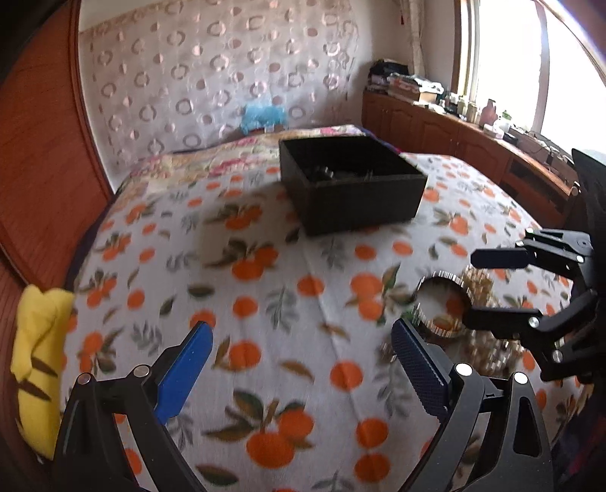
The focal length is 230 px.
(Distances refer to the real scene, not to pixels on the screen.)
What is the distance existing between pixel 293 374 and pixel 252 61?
2.077 metres

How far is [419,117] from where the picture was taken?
131.5cm

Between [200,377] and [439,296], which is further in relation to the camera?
[439,296]

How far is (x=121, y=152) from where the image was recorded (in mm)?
1399

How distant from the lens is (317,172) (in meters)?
0.273

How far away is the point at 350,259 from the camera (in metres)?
0.200

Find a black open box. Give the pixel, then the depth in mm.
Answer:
(350,182), 181 mm

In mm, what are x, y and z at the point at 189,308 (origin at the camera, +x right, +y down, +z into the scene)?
(-88, 40, 165)

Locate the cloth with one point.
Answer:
(265,303)

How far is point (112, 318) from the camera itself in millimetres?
152

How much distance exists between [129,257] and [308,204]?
0.653 feet

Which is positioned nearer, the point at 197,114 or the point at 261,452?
the point at 261,452

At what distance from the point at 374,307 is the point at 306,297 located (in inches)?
2.05

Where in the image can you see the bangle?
[441,307]

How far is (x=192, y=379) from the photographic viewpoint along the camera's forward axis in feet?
0.269

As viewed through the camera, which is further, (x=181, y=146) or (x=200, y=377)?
(x=181, y=146)

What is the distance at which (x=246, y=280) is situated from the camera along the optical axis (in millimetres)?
185

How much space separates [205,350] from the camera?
3.93 inches

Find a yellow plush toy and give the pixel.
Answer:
(38, 360)

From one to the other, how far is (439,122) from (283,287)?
1.638m

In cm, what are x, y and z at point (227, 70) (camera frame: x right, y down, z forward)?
(-59.1, -148.2, 132.6)
